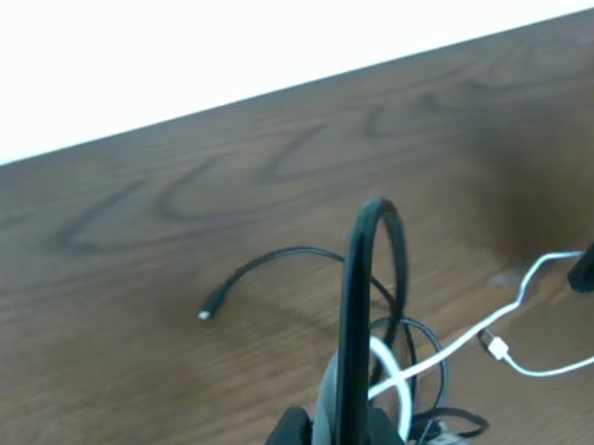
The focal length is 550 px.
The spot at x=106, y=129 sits 21.9 in from the camera.
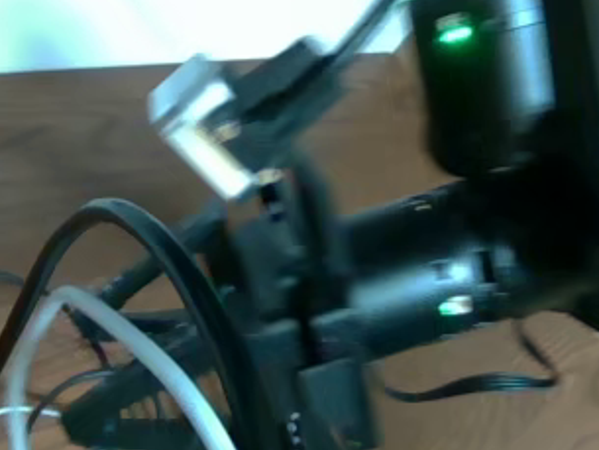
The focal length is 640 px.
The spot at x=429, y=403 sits 25.5 in from the camera.
